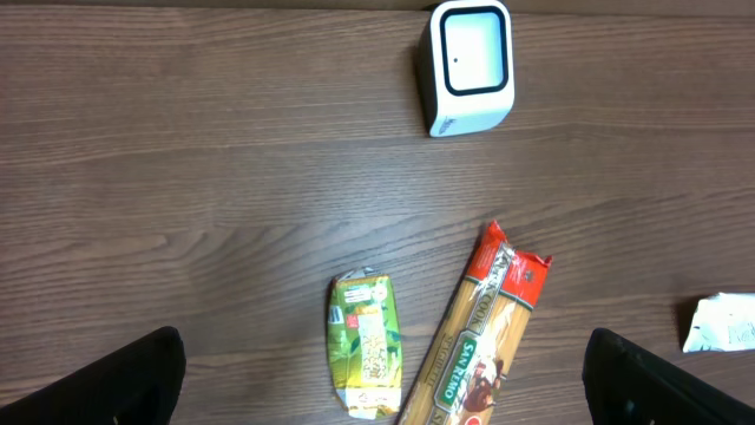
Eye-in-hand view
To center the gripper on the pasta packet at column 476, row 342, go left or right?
right
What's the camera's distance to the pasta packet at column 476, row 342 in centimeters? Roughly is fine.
39 cm
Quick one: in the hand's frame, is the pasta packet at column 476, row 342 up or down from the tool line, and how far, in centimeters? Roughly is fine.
down 21 cm
